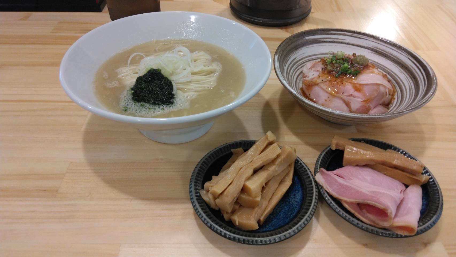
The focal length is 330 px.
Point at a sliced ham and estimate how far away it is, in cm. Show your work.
Position in the image: (347, 89)
Edge pixels: (302, 81), (392, 97)
Span in the image = √((392 - 302)² + (97 - 81)²) = 91 px
Real span ≈ 9.7 cm
Depth = focal length · real span / span in the image = 330 · 9.7 / 91 = 35.2 cm
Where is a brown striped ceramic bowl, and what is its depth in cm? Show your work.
Position in the image: (360, 43)
Edge pixels: (275, 54), (435, 86)
Span in the image = √((435 - 275)² + (86 - 54)²) = 163 px
Real span ≈ 19.2 cm
Depth = focal length · real span / span in the image = 330 · 19.2 / 163 = 38.9 cm
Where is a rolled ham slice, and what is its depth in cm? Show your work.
Position in the image: (364, 193)
Edge pixels: (319, 172), (396, 207)
Span in the image = √((396 - 319)² + (207 - 172)²) = 85 px
Real span ≈ 7.0 cm
Depth = focal length · real span / span in the image = 330 · 7.0 / 85 = 27.2 cm
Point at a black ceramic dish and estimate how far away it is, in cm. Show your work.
Position in the image: (277, 219)
Edge pixels: (190, 184), (313, 215)
Span in the image = √((313 - 190)² + (215 - 184)²) = 127 px
Real span ≈ 10.2 cm
Depth = focal length · real span / span in the image = 330 · 10.2 / 127 = 26.5 cm
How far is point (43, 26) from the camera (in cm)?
52.2
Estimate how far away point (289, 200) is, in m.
0.279
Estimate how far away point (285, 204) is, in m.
0.277
